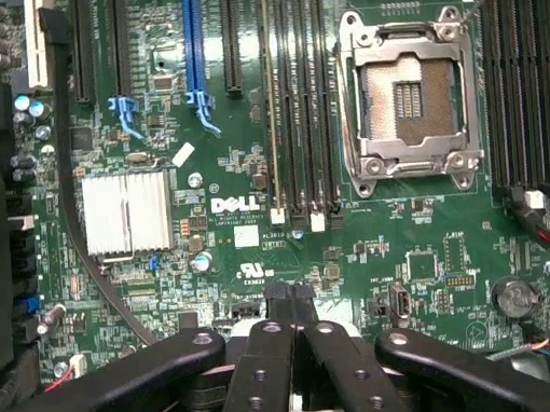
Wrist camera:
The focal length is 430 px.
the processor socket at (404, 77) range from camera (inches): 9
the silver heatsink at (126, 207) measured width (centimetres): 5
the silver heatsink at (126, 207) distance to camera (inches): 9
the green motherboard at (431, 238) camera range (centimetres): 24
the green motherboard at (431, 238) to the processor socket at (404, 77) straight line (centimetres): 9
